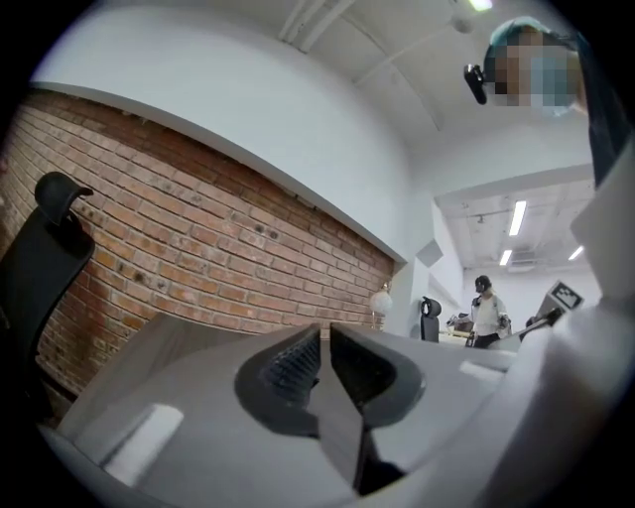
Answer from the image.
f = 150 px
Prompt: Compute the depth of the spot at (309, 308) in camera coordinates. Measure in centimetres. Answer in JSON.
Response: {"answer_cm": 72.7}

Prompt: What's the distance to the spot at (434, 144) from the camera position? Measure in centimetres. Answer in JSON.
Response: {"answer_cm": 131.2}

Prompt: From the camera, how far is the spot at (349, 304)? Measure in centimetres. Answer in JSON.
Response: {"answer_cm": 89.5}

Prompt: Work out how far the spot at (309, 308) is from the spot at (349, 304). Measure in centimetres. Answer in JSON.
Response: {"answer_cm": 29.7}

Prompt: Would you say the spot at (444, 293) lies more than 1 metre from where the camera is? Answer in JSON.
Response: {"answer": true}

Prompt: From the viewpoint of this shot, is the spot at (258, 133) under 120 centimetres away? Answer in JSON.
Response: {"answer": true}

